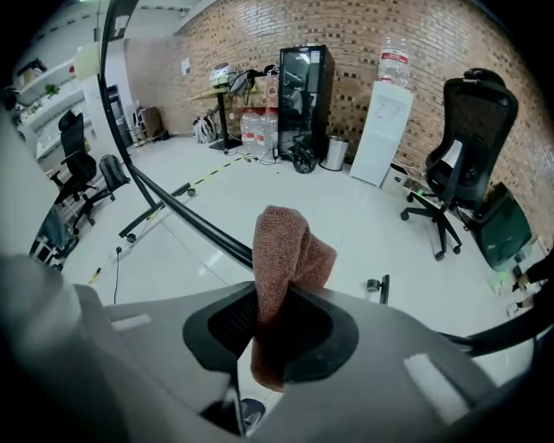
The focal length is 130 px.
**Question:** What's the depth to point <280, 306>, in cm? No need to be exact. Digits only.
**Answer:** 9

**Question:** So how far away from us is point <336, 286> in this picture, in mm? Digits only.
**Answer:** 446

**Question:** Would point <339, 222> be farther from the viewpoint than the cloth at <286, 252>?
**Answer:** yes

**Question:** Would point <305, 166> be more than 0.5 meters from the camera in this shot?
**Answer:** yes

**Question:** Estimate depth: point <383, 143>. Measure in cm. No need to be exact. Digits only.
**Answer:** 72

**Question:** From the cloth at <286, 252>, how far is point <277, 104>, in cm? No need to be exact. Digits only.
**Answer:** 132

